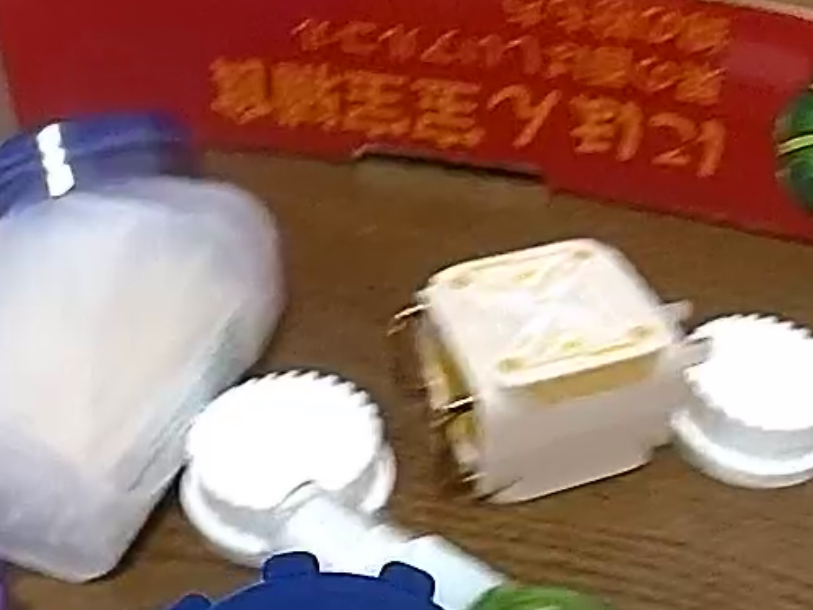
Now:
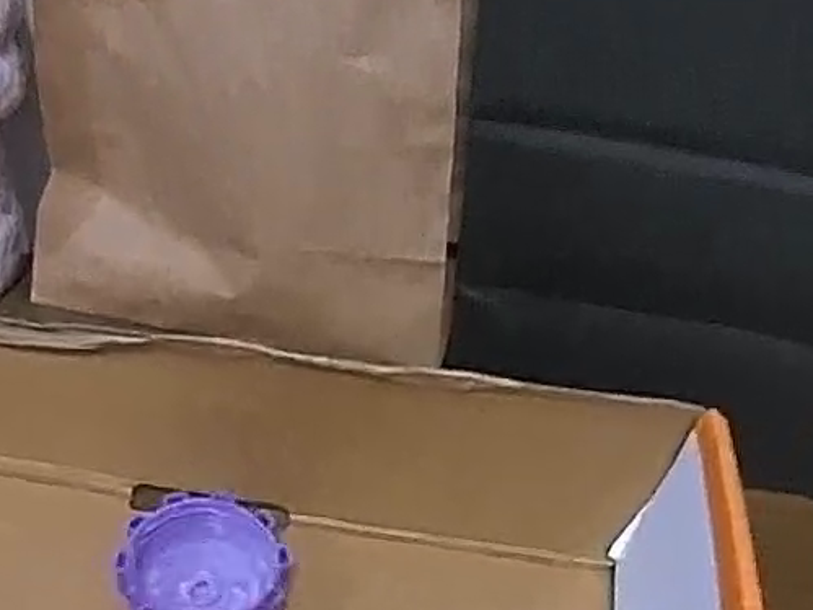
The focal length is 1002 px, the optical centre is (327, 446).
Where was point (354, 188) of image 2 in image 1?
out of view
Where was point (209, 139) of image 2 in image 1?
out of view
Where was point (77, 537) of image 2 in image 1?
out of view
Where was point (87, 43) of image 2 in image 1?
out of view
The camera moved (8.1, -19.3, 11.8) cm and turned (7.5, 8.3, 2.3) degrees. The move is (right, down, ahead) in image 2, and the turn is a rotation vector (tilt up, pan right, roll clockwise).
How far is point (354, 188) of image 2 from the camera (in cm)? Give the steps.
Match in image 1: out of view, so can't triangulate
Depth by eye ≈ 39.6 cm
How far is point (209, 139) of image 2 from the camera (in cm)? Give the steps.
Match in image 1: out of view, so can't triangulate
Depth by eye ≈ 40.6 cm
